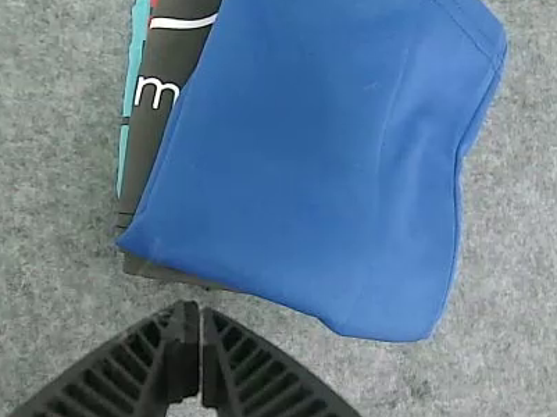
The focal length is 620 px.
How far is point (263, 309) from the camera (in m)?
0.333
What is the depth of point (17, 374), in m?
0.293
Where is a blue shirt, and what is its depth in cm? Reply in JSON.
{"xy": [328, 121], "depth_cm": 26.7}
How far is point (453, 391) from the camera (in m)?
0.366
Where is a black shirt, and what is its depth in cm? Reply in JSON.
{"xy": [182, 10], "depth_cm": 27.8}
